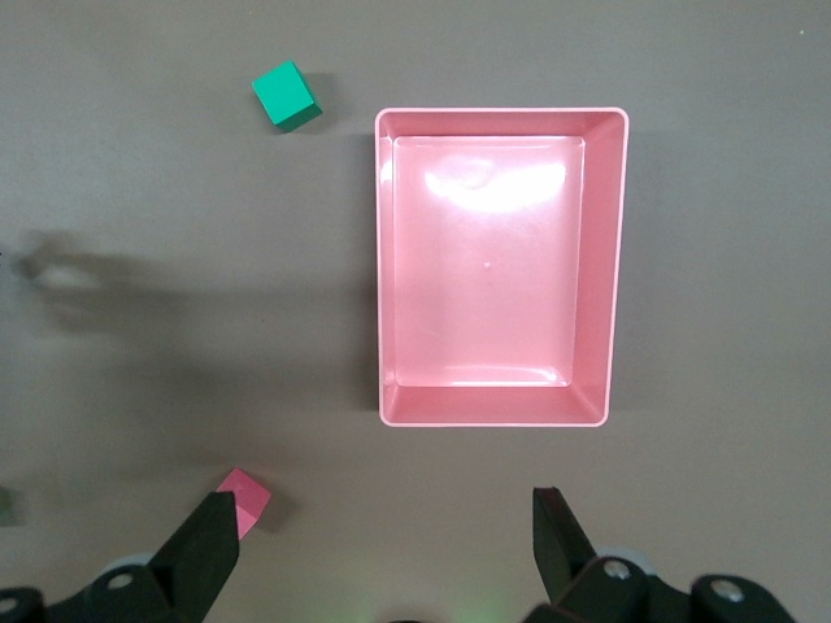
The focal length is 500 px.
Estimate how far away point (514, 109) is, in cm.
48.4
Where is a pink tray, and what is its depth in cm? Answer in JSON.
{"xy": [500, 201], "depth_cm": 58.1}
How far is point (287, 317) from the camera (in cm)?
61.6
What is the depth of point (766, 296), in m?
0.595
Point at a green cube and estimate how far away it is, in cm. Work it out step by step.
Location: (287, 97)
Edge pixels: (265, 109), (307, 86)
Apparent size = √((307 − 265)² + (109 − 86)²) = 48 px
Real size ≈ 5.0 cm
Depth = focal length × real size ÷ apparent size = 500 × 5.0 ÷ 48 = 52.1 cm
